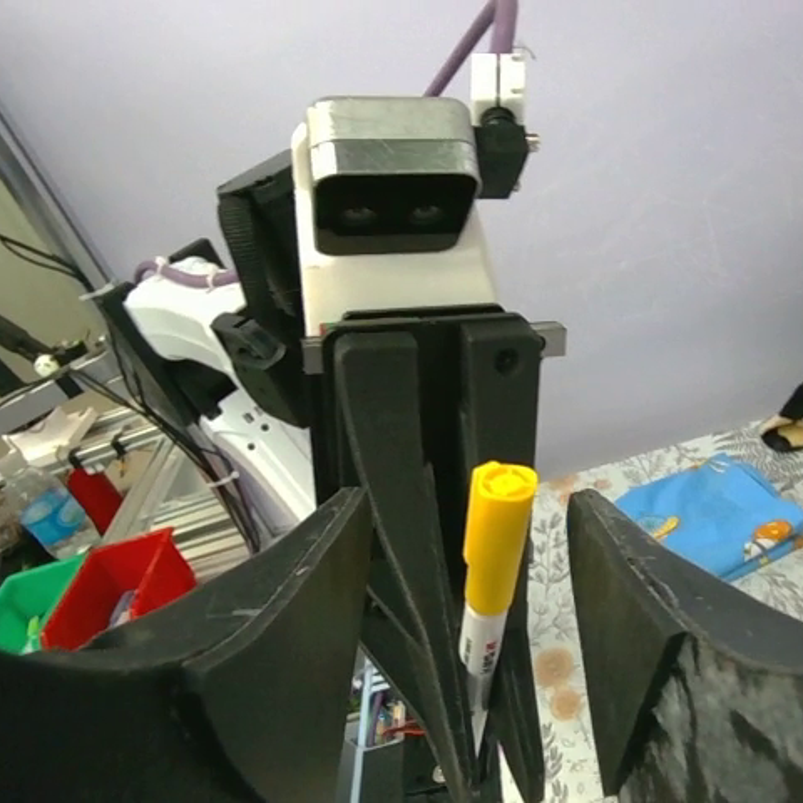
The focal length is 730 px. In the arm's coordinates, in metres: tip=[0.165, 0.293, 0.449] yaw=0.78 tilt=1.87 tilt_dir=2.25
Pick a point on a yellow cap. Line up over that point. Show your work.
Yellow cap: at (504, 484)
Spot straight below the gripper: (500, 570)
Gap right in the picture: about 0.009 m
Gap up in the picture: about -0.005 m, after correcting for the viewing angle (in raw pixels, the point is above the landing spot)
Picture right, in the arm's axes = (cos(yaw), sin(yaw)) = (cos(0.78), sin(0.78)) = (0.711, 0.703)
Picture up, in the arm's axes = (-sin(yaw), cos(yaw)) = (-0.703, 0.711)
Move = gap right * picture right + gap up * picture up = 0.009 * (0.711, 0.703) + (-0.005) * (-0.703, 0.711) = (0.010, 0.003) m
Target = tip + move = (0.165, 0.293) + (0.010, 0.003) = (0.175, 0.296) m
Length of the move = sqrt(0.010^2 + 0.003^2) = 0.010 m
Lined up before the move (within 0.02 m)? 0.010 < 0.02, so yes
